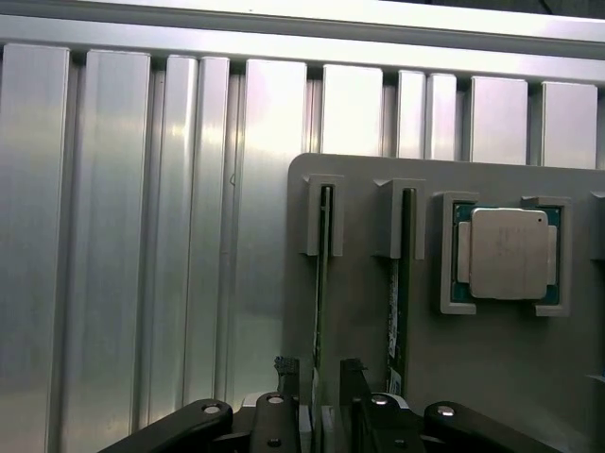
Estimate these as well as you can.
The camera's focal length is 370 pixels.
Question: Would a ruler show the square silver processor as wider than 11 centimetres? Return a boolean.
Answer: false

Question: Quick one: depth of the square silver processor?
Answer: About 17.4 centimetres from the camera.

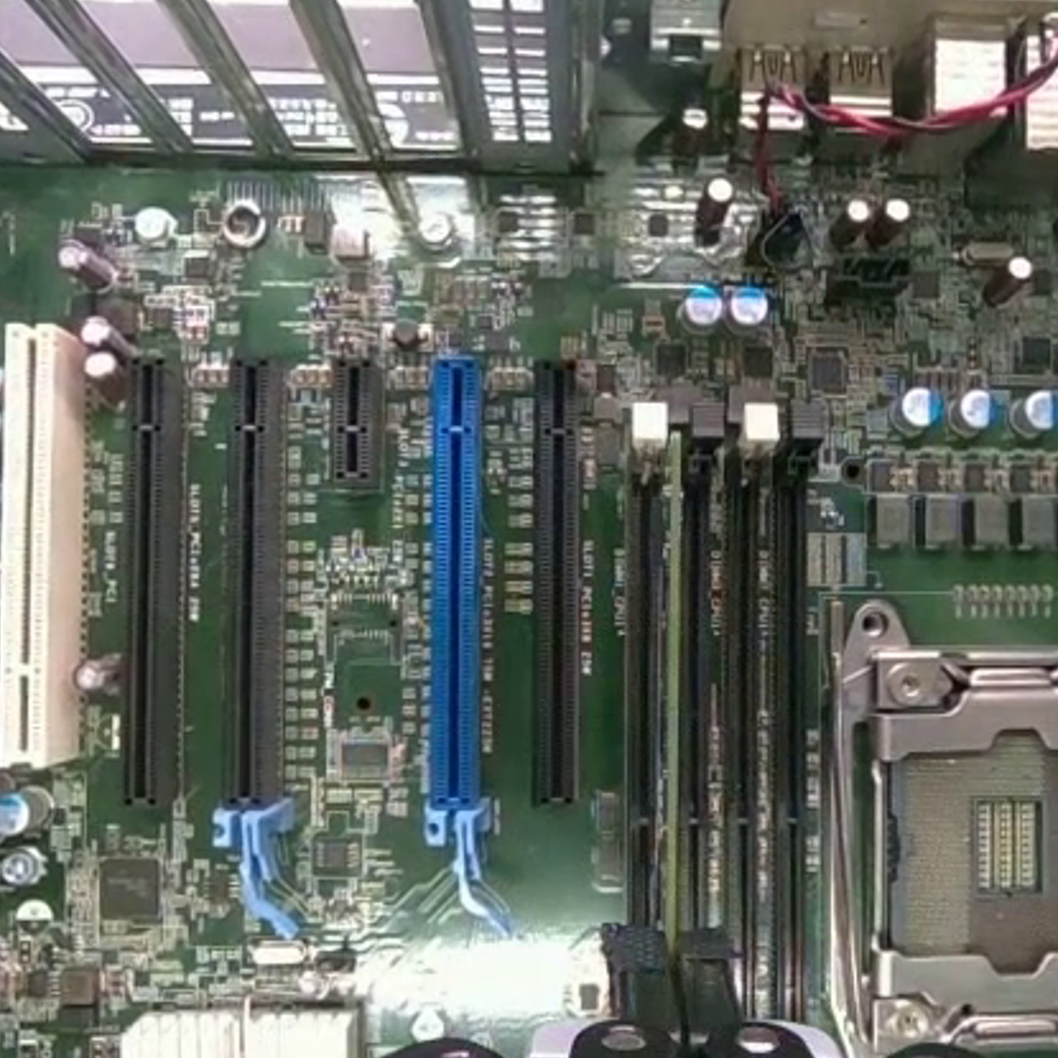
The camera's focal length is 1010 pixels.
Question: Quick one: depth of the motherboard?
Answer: About 20.8 centimetres from the camera.

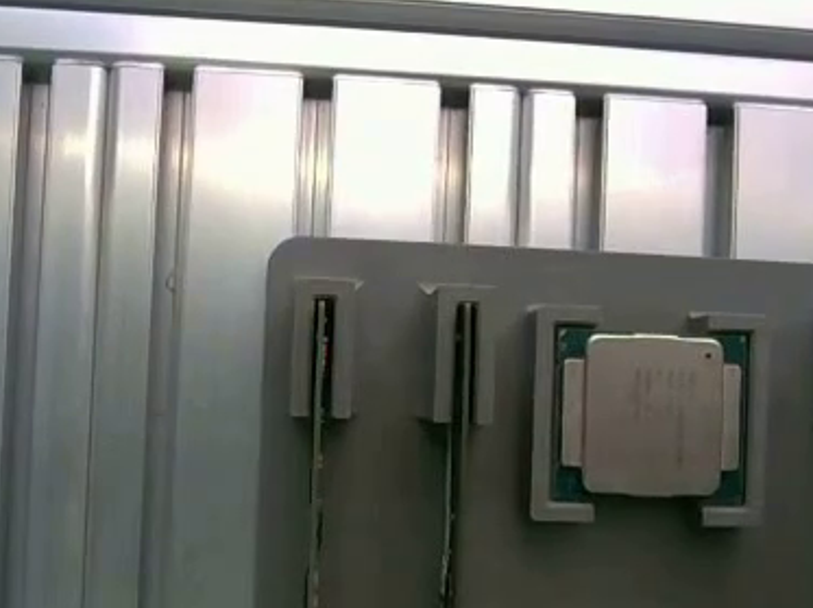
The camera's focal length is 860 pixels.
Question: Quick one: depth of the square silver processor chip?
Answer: About 22.9 centimetres from the camera.

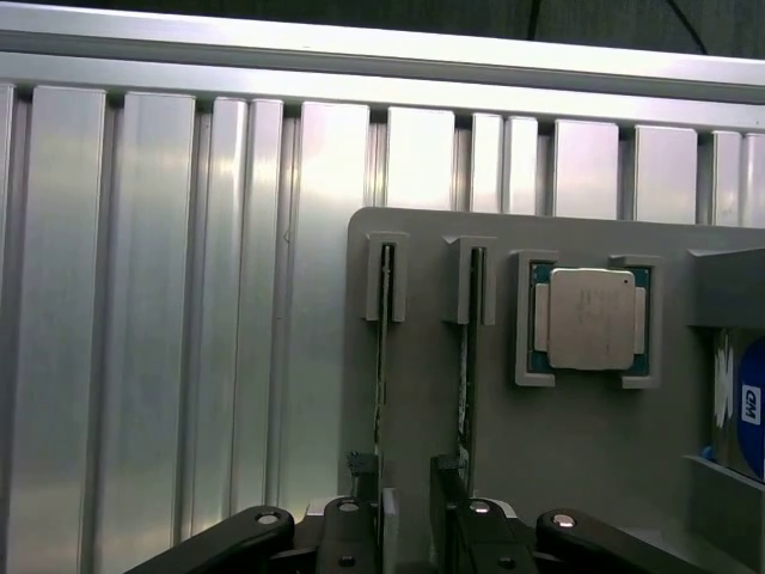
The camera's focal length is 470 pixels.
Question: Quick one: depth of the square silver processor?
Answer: About 19.9 centimetres from the camera.

